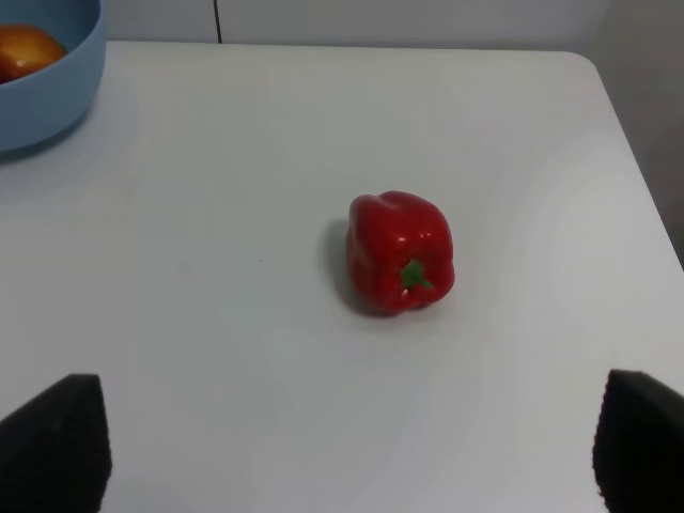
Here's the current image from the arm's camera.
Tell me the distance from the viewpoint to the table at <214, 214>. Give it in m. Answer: 0.510
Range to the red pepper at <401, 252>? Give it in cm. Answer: 42.0
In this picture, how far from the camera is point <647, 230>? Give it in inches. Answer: 19.9
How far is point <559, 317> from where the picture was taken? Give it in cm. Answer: 45.4
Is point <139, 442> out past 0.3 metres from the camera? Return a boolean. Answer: true
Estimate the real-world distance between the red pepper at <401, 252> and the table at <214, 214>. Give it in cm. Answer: 16.9
